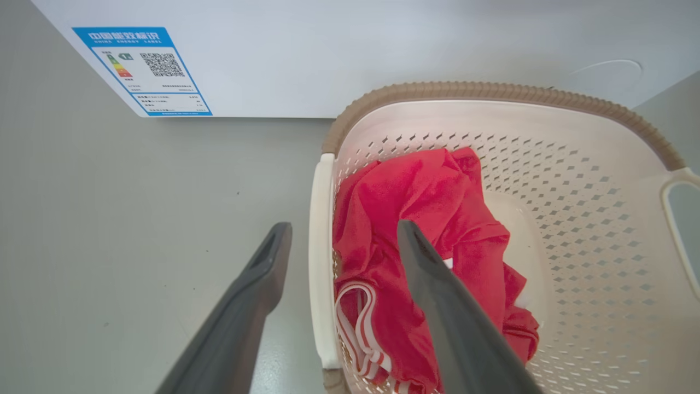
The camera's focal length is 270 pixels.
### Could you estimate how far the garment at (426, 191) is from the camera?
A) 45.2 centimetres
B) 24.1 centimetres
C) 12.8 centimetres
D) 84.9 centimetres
B

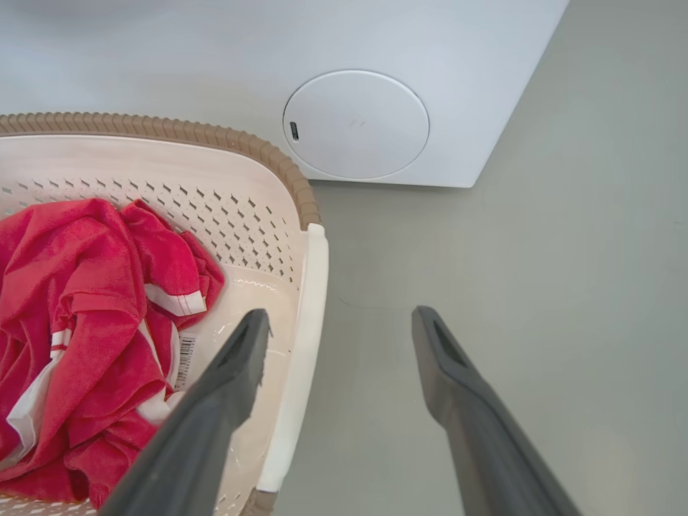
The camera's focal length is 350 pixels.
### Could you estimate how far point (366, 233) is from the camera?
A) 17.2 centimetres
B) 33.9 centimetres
B

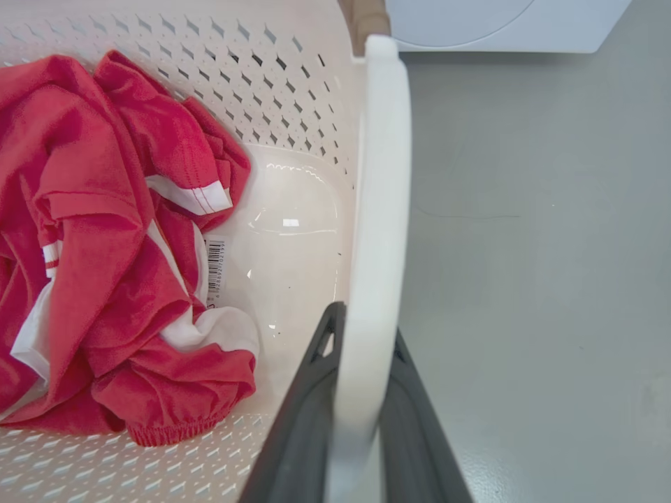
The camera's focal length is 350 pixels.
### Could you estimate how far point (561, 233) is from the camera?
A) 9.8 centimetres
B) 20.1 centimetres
B

